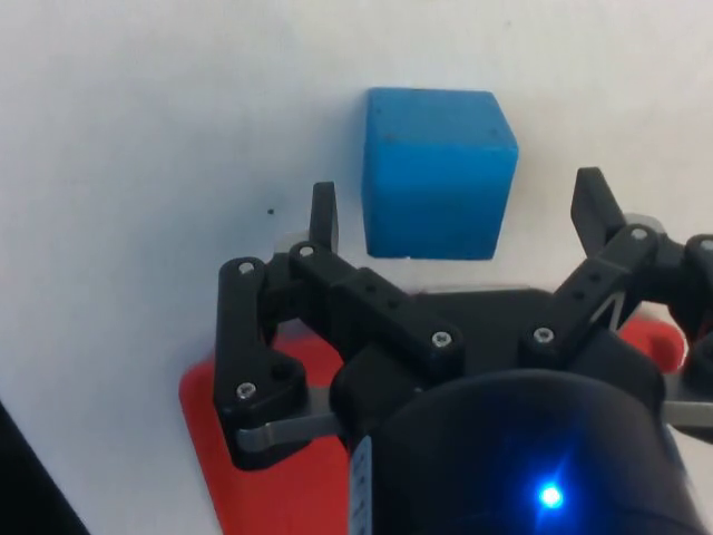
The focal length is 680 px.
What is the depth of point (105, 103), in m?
0.272
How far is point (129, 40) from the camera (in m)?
0.259
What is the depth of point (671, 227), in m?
0.321
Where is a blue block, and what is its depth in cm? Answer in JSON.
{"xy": [441, 147], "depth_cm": 23.4}
